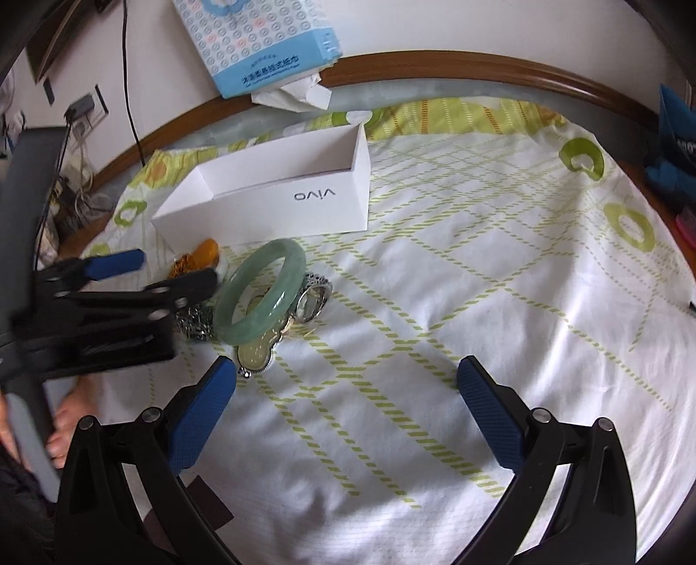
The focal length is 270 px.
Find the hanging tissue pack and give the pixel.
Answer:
(261, 44)

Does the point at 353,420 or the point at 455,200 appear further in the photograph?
the point at 455,200

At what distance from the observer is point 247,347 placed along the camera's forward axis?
0.453 feet

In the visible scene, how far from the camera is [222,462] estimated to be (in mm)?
99

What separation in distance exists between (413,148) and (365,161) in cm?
8.3

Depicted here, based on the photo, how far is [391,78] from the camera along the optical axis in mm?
255

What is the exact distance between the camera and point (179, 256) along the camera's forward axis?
0.213 m

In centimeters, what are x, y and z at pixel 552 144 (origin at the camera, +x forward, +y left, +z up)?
(21.2, -24.3, 16.5)

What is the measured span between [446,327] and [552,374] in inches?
2.36

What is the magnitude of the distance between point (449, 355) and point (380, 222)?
0.105 meters

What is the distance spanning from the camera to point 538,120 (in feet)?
0.740

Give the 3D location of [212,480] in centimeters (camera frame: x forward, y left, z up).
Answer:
(9.3, 6.6, -9.6)

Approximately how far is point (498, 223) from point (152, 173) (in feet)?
1.647

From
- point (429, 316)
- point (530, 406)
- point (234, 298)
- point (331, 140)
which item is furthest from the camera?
point (331, 140)

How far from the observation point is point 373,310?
0.455ft

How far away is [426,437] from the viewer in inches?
3.79

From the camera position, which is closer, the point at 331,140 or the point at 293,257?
the point at 293,257

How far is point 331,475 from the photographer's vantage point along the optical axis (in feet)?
0.302
